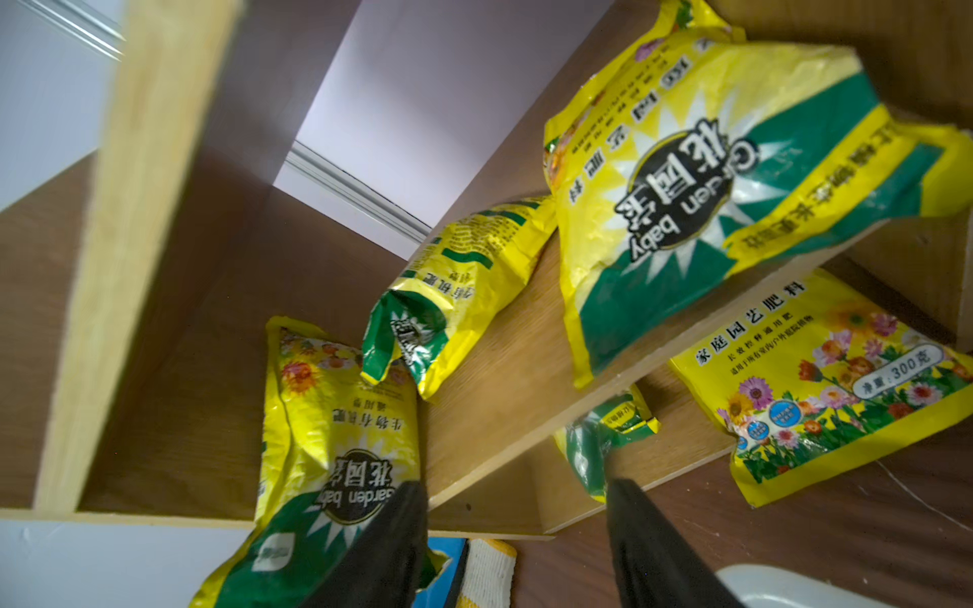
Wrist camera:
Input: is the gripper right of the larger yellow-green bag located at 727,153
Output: nope
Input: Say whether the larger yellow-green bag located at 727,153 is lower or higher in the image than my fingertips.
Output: higher
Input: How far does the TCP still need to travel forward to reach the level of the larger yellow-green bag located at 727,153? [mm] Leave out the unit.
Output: 51
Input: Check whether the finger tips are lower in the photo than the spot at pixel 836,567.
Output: nope
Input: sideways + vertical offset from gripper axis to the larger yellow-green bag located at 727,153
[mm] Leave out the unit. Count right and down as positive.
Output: (70, -80)
